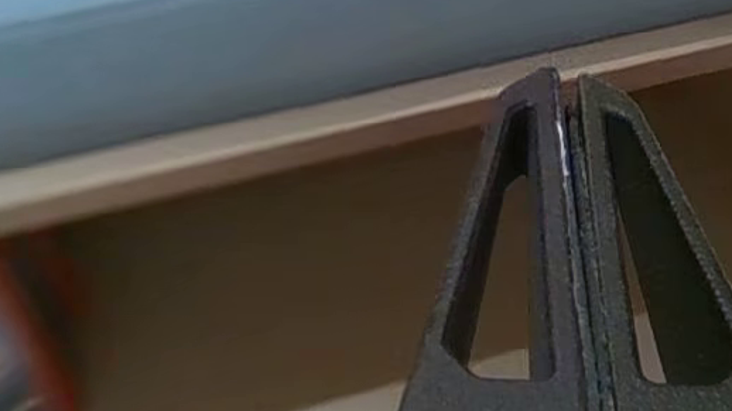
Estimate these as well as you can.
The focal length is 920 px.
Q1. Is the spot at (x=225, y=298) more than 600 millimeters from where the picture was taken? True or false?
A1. True

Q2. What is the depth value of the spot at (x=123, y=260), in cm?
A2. Approx. 90.2 centimeters

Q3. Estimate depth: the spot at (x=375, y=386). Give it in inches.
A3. Approx. 30.9 inches

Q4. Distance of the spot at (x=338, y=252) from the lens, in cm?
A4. Approx. 88.6 centimeters

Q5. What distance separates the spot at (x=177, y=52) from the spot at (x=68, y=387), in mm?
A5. Approx. 405 millimeters

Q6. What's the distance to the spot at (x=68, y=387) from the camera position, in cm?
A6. Approx. 76.7 centimeters

